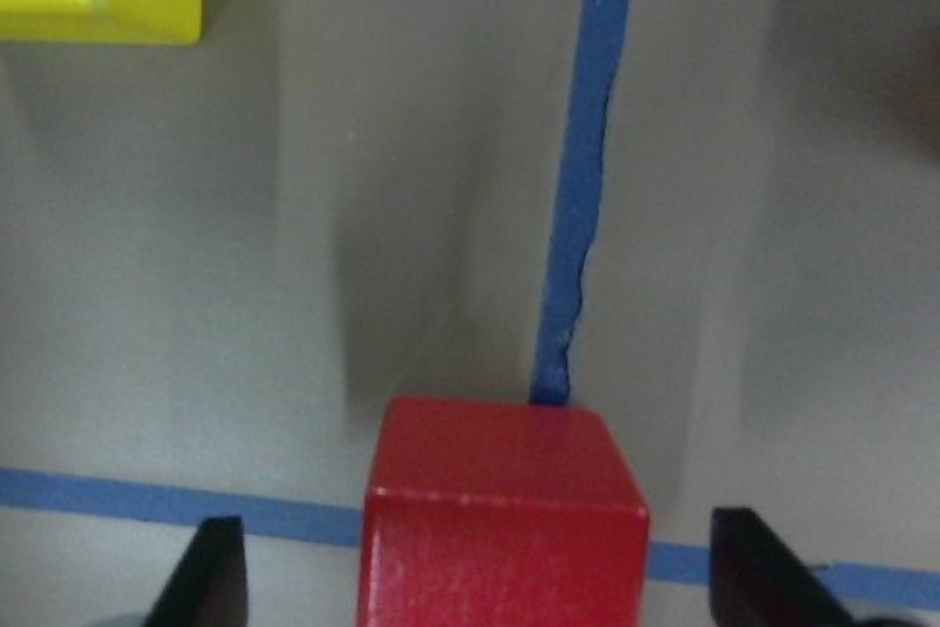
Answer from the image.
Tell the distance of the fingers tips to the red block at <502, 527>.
approx 3.1 centimeters
